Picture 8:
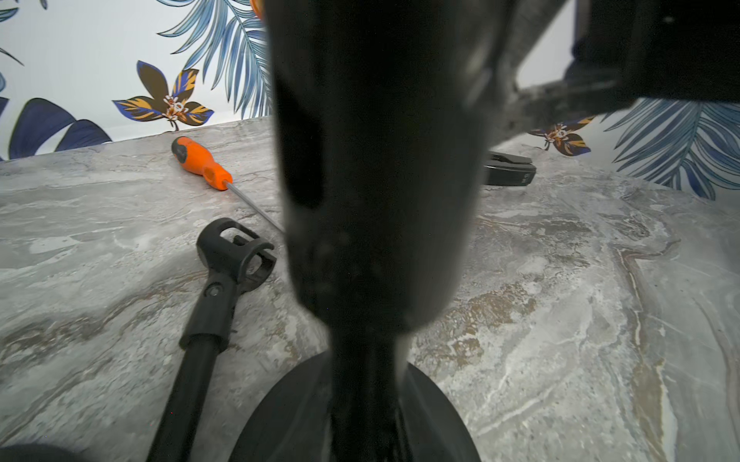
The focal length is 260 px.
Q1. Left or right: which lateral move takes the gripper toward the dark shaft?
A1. left

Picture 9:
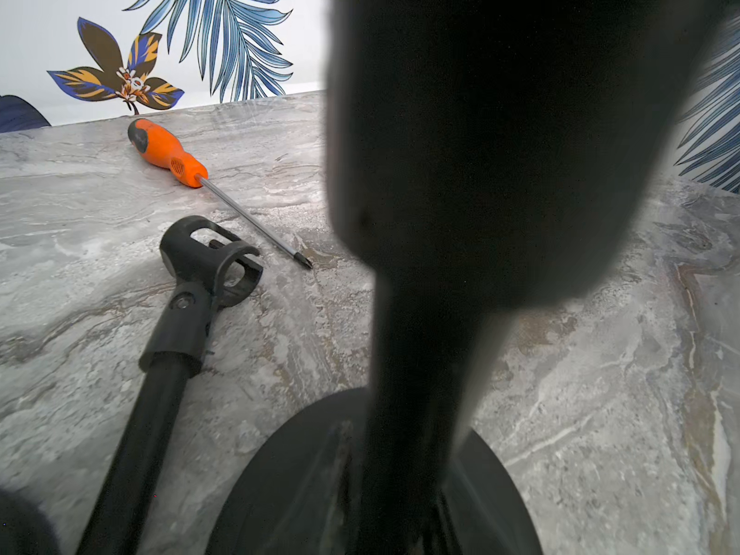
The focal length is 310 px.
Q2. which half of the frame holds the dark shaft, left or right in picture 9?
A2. left

